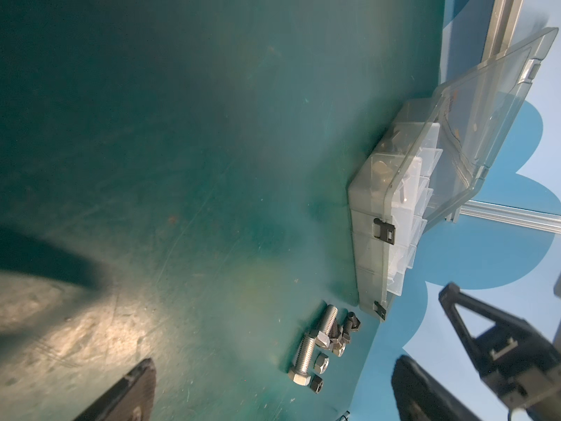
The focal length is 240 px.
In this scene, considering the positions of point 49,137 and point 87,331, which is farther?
point 87,331

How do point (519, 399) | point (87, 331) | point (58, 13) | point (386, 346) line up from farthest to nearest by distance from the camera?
point (386, 346)
point (519, 399)
point (87, 331)
point (58, 13)

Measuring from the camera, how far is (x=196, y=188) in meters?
0.124

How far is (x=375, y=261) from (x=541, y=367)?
0.166 metres

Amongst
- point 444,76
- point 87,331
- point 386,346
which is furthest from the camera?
point 386,346

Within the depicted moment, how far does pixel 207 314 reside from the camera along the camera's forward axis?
0.152 metres

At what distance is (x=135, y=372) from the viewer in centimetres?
7.3

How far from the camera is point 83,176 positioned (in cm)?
8.6

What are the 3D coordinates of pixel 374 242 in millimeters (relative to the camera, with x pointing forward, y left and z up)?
(288, -115, -38)

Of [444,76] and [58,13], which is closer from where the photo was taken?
[58,13]

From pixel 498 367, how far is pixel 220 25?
0.360 metres

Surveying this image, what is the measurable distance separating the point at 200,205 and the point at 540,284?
877 millimetres

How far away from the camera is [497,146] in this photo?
0.462 metres

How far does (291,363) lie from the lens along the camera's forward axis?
27.6 centimetres

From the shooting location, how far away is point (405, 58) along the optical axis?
0.294 metres

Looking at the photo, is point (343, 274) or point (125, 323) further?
point (343, 274)

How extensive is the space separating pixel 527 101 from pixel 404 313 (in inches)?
21.98

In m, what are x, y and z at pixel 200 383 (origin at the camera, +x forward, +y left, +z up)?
(0.163, 0.057, -0.115)

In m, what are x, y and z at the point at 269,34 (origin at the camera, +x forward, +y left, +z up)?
(0.134, 0.007, 0.091)

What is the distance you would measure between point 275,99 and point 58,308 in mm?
144

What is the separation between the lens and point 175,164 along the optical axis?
0.111m

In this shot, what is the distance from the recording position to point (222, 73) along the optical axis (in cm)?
11.8

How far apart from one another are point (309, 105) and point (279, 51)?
1.71 inches
